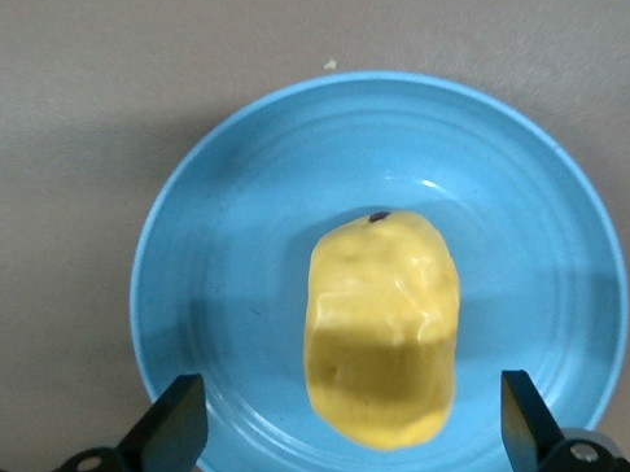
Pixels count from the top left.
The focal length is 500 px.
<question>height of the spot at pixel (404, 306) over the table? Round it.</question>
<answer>Its height is 2 inches.</answer>
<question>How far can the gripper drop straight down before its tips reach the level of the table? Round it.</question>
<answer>I'd estimate 2 inches.</answer>
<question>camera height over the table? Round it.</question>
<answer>The camera is at 8 inches.</answer>
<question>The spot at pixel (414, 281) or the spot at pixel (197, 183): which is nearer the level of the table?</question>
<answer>The spot at pixel (197, 183) is lower.</answer>
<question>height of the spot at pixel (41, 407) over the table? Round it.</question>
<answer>Its height is 0 inches.</answer>
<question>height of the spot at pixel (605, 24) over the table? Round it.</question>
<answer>Its height is 0 inches.</answer>
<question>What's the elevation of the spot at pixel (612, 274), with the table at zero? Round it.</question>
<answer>It's 1 inch up.</answer>
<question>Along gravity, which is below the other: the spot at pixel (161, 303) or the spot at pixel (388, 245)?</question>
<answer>It's the spot at pixel (161, 303).</answer>
